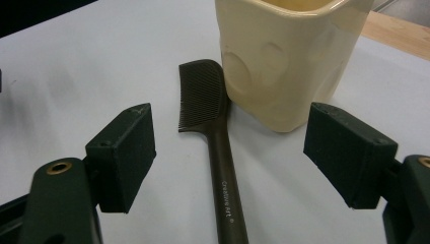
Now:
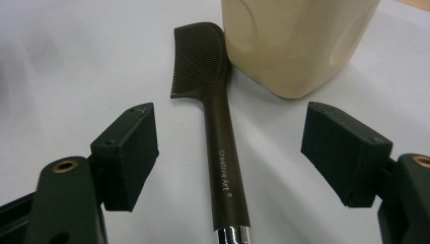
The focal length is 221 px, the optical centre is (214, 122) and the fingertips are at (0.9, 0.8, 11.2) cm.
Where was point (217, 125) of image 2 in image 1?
[220, 158]
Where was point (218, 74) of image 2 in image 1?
[219, 110]
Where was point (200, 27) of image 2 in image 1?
[202, 64]
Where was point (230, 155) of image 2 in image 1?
[231, 185]
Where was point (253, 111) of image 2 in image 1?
[250, 143]
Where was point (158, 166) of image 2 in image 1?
[169, 194]
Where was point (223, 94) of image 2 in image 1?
[224, 128]
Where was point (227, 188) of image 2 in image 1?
[229, 214]
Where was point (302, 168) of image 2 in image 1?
[294, 194]
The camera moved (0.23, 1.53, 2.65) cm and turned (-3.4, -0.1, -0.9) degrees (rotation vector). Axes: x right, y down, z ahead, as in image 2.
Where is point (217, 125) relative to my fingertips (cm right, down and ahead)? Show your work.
Match in image 1: (220, 158)
Lens distortion: small
With the camera's turn undone = (220, 158) rotated by (3.4, 0.1, 0.9) degrees = (220, 145)
Disparity in y = 145 - 125 = 20 px
Pixels from centre = 145 - 122 = 23 px
Depth = (focal length * move down - pixels from centre * move ahead) / disparity = (221 * 1.53 - 23 * 2.65) / 20 = (338.13 - 60.95) / 20 = 277.18 / 20 = 13.9 cm
Right of the camera = (x - centre x) * depth / focal length = (217 - 214) * 13.9 / 221 = 0.2 cm
Down from the camera = (y - centre y) * depth / focal length = (125 - 122) * 13.9 / 221 = 0.2 cm
Offset = (right, down, depth) - fingertips = (0.2, 0.2, 13.9) - (0.9, 0.8, 11.2) = (-0.7, -0.6, 2.7) cm
Would the fingertips close on that exact spot? no
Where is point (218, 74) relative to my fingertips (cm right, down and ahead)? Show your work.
Match in image 1: (219, 110)
Lens distortion: small
With the camera's turn undone = (219, 110) rotated by (3.4, 0.1, 0.9) degrees = (220, 97)
Disparity in y = 97 - 74 = 23 px
Pixels from centre = 97 - 122 = -25 px
Depth = (focal length * move down - pixels from centre * move ahead) / disparity = (221 * 1.53 - (-25) * 2.65) / 23 = (338.13 - (-66.25)) / 23 = 404.38 / 23 = 17.6 cm
Right of the camera = (x - centre x) * depth / focal length = (218 - 214) * 17.6 / 221 = 0.3 cm
Down from the camera = (y - centre y) * depth / focal length = (74 - 122) * 17.6 / 221 = -3.8 cm
Offset = (right, down, depth) - fingertips = (0.3, -3.8, 17.6) - (0.9, 0.8, 11.2) = (-0.6, -4.6, 6.4) cm
Would the fingertips close on that exact spot? no
